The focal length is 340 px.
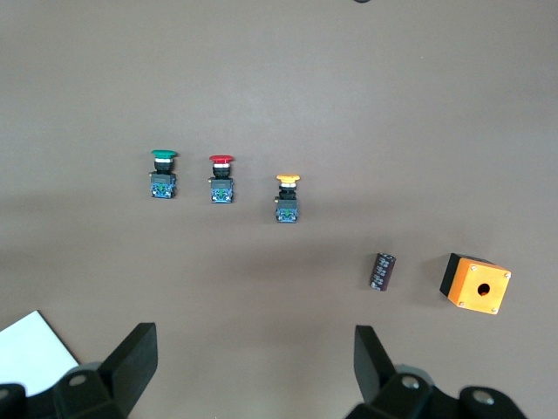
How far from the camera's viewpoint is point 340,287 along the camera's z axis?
0.616 meters

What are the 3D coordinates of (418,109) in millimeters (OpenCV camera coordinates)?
(229, -170, 562)

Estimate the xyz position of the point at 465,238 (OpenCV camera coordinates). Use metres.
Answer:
(0.330, 0.050, 0.601)

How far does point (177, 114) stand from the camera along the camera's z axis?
0.563 meters

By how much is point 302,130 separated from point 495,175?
0.346 meters

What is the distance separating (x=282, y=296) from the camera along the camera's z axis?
61.9 cm

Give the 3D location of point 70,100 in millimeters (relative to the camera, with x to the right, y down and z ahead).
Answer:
(-352, -184, 558)

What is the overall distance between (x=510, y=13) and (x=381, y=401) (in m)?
0.669

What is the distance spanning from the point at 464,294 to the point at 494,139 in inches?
10.58

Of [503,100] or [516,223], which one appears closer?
[503,100]

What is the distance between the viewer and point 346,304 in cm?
62.2

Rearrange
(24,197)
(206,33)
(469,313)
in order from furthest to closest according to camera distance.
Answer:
(469,313), (24,197), (206,33)

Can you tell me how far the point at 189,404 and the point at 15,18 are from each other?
0.738 meters

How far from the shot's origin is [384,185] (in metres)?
0.584

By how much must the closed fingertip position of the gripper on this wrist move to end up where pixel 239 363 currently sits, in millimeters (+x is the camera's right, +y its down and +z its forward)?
(-69, 231, 477)

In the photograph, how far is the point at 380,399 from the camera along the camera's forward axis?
0.324ft

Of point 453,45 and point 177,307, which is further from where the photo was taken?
point 177,307

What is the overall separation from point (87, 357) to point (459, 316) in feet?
2.327

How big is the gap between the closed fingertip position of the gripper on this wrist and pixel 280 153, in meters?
0.440

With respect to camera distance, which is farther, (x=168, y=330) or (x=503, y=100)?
(x=168, y=330)

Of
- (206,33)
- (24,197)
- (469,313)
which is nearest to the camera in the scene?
(206,33)

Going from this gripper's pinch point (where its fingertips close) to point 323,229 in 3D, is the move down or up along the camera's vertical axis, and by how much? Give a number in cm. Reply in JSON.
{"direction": "up", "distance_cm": 2.8}

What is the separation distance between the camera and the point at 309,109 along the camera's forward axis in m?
0.562

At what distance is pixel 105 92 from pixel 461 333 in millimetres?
767

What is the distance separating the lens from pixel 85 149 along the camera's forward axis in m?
0.572

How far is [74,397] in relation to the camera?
101mm

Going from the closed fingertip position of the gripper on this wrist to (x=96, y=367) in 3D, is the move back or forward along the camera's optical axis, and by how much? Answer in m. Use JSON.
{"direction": "back", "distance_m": 0.042}
